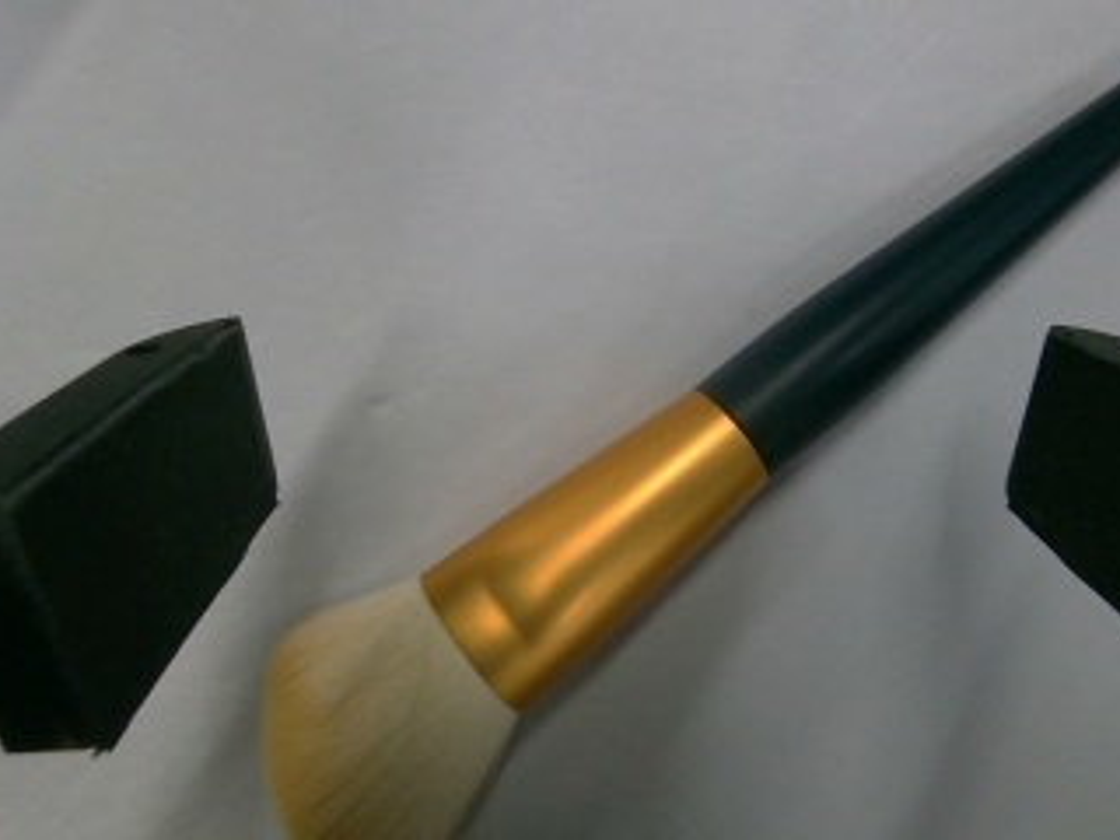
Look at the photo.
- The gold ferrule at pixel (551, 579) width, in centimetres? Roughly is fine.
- 2 centimetres
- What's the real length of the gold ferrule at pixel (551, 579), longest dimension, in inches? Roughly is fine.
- 2 inches
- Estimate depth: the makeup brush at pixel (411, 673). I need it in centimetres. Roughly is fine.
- 10 centimetres
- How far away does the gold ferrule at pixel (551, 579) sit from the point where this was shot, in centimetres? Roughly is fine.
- 10 centimetres
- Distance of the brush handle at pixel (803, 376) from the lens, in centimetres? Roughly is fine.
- 11 centimetres
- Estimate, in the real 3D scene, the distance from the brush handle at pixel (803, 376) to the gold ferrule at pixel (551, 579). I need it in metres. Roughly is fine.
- 0.04 metres
